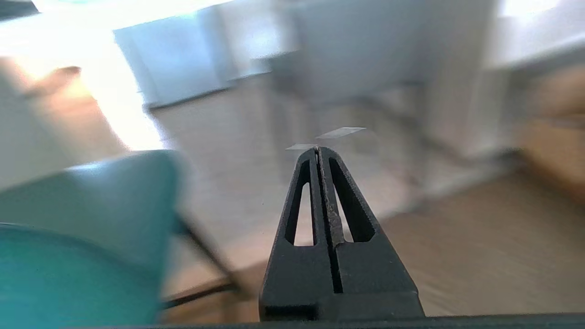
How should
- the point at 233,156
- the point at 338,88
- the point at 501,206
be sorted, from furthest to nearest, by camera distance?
the point at 233,156
the point at 501,206
the point at 338,88

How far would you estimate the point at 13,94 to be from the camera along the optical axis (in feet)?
2.847

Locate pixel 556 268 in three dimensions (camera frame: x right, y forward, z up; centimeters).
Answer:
(76.3, 85.2, -30.2)

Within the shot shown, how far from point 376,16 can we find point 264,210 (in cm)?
88.7

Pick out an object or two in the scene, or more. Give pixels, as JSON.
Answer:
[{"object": "teal stool", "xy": [77, 256]}]

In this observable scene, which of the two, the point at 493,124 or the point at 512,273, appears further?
the point at 493,124

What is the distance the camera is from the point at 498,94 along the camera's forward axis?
107.6cm

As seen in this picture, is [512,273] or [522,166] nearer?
[512,273]

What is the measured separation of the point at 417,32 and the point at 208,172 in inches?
47.26

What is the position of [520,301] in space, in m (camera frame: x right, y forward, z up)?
(0.620, 0.802, -0.377)

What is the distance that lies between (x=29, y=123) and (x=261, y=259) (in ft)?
2.842

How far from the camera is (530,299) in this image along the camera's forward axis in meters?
0.802

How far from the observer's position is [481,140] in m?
1.220

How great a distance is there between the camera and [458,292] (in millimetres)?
856

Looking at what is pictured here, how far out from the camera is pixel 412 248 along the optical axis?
3.259 feet

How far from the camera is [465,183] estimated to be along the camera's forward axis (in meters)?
1.171

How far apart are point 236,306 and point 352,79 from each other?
80.1cm

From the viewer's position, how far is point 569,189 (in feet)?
3.452
